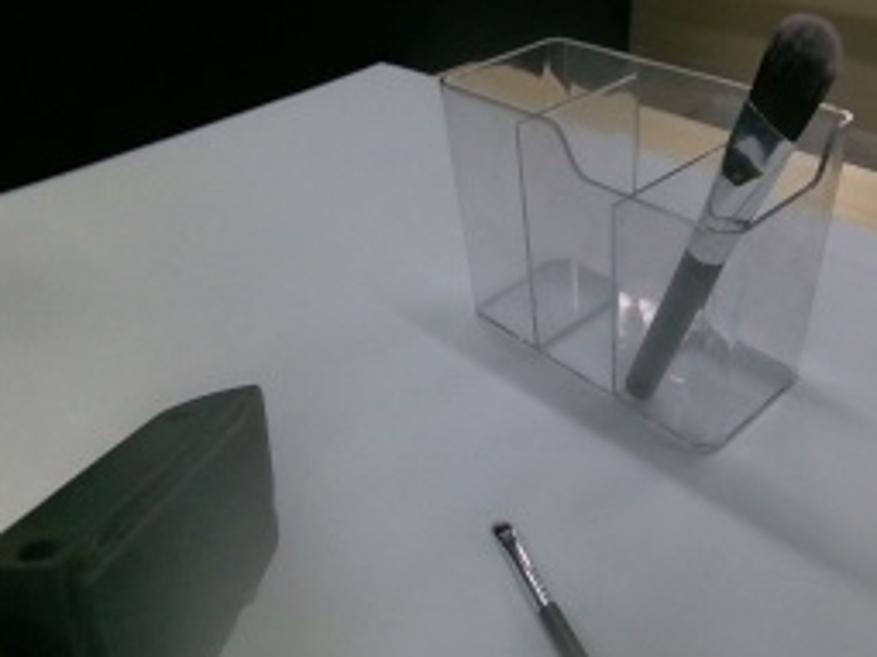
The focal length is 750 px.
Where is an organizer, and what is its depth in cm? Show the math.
Pixel: (589, 125)
Edges: (581, 376), (659, 62)
Size in the image = sqrt((659 - 581)^2 + (376 - 62)^2) = 324 px
Actual size: about 11.4 cm
Depth = focal length * actual size / size in the image = 750 * 11.4 / 324 = 26.4 cm
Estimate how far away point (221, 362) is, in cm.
30.8
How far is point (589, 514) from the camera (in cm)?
23.7
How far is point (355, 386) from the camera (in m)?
0.29
